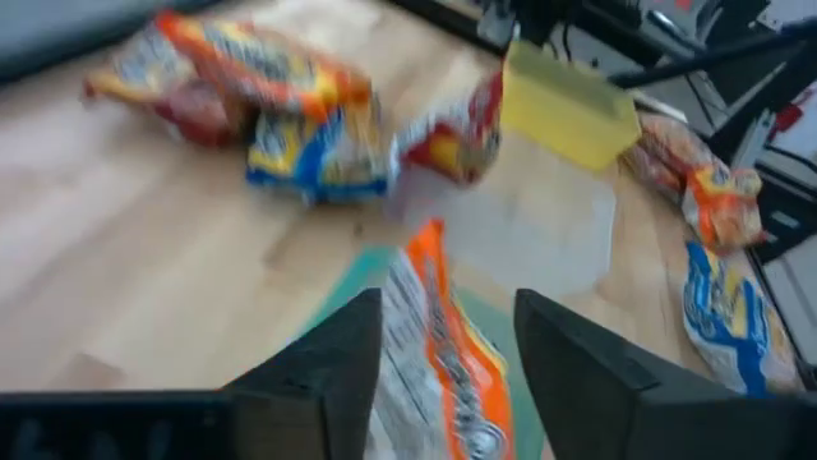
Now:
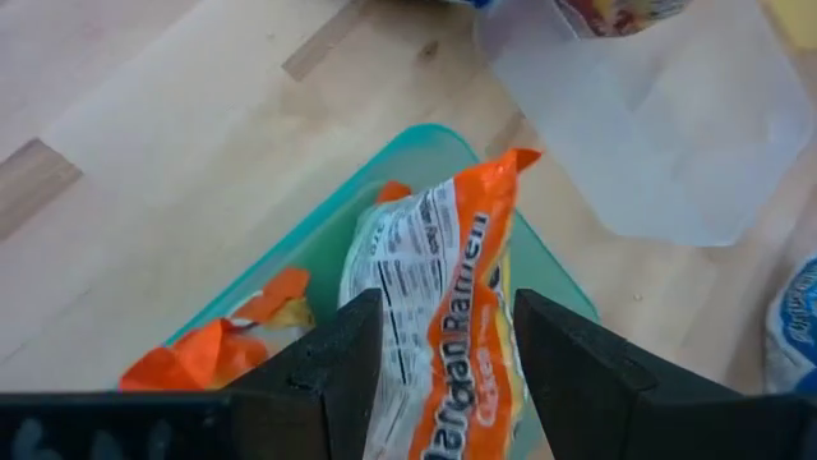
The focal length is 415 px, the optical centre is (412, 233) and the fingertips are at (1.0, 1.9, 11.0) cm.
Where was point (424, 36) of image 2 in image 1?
[352, 222]
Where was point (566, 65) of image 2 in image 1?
[452, 213]
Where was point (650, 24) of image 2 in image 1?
[486, 171]
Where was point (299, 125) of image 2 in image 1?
[281, 292]
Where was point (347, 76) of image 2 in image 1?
[308, 256]
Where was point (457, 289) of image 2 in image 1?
[433, 317]
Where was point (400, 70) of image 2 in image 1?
[342, 245]
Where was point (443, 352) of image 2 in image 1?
[442, 362]
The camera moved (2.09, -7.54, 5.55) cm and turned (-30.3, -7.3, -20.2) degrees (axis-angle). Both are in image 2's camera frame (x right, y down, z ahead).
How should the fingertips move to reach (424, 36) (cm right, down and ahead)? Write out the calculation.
Same point in image 1: (352, 222)
Lens distortion: small
Without the rotation = (352, 222) rotated by (30.3, 7.3, 20.2) degrees = (452, -34)
Shift in y = -34 − 36 = -70 px
Pixels from centre = -34 − 233 = -267 px
Depth = (focal length × move down − pixels from centre × move ahead) / shift = (415 × (-7.54) − (-267) × 5.55) / (-70) = (-3129.1 − (-1481.85)) / (-70) = -1647.25 / (-70) = 23.5 cm
Right of the camera = (x − centre x) × depth / focal length = (424 − 412) × 23.5 / 415 = 0.7 cm
Down from the camera = (y − centre y) × depth / focal length = (36 − 233) × 23.5 / 415 = -11.2 cm
From the fingertips = (right, down, depth) − fingertips = (0.7, -11.2, 23.5) − (1.0, 1.9, 11.0) = (-0.3, -13.1, 12.5) cm
Between the fingers? no
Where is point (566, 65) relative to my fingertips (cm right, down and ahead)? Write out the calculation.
Same point in image 1: (452, 213)
Lens distortion: small
Without the rotation = (452, 213) rotated by (30.3, 7.3, 20.2) degrees = (568, -5)
Shift in y = -5 − 65 = -70 px
Pixels from centre = -5 − 233 = -238 px
Depth = (focal length × move down − pixels from centre × move ahead) / shift = (415 × (-7.54) − (-238) × 5.55) / (-70) = (-3129.1 − (-1320.9)) / (-70) = -1808.2 / (-70) = 25.8 cm
Right of the camera = (x − centre x) × depth / focal length = (566 − 412) × 25.8 / 415 = 9.6 cm
Down from the camera = (y − centre y) × depth / focal length = (65 − 233) × 25.8 / 415 = -10.4 cm
From the fingertips = (right, down, depth) − fingertips = (9.6, -10.4, 25.8) − (1.0, 1.9, 11.0) = (8.6, -12.3, 14.8) cm
Between the fingers? no
